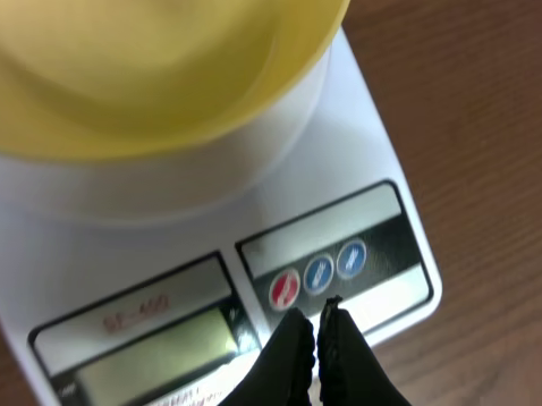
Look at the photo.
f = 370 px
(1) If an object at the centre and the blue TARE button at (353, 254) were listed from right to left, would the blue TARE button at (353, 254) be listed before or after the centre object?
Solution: Before
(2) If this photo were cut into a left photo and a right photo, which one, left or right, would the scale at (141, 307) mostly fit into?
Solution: Left
